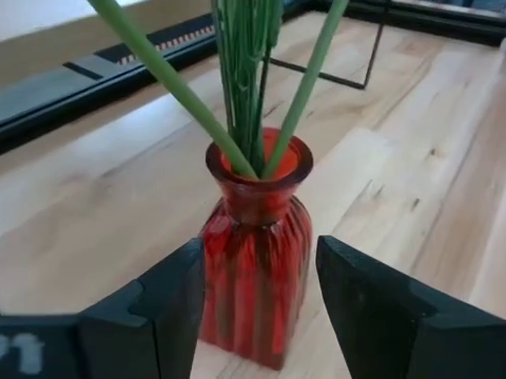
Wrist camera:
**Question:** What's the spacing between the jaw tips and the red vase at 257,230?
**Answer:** 0.021 meters

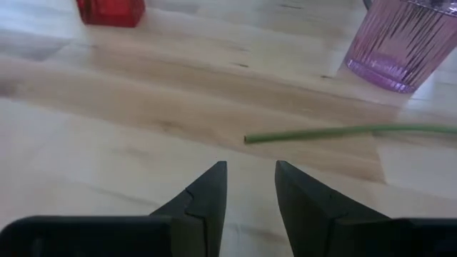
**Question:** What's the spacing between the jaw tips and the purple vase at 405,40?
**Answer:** 0.171 meters

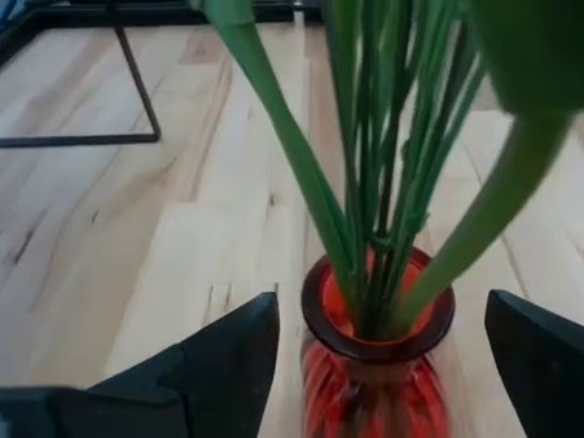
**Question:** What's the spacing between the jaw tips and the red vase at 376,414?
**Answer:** 0.032 meters

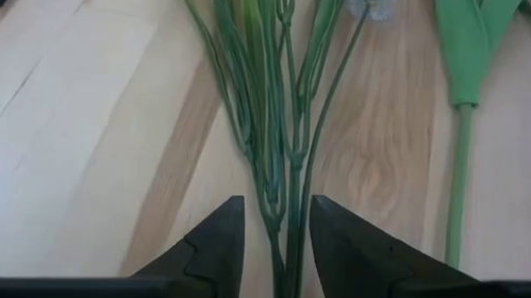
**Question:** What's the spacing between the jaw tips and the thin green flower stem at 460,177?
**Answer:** 0.079 meters

